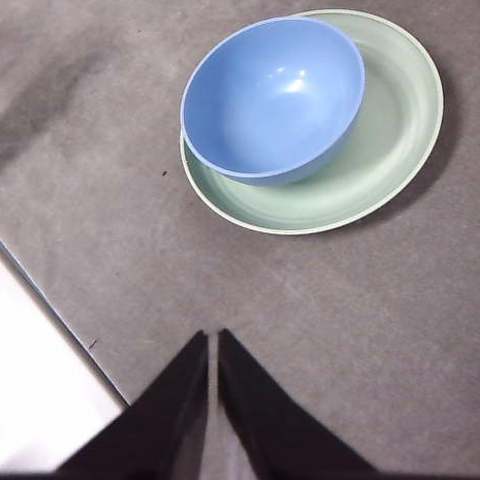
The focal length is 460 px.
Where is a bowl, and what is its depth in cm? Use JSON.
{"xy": [272, 100], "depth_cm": 39.4}
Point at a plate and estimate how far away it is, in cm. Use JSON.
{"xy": [389, 145], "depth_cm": 35.0}
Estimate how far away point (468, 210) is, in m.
0.318
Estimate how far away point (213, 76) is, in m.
0.375
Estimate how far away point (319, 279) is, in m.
0.335
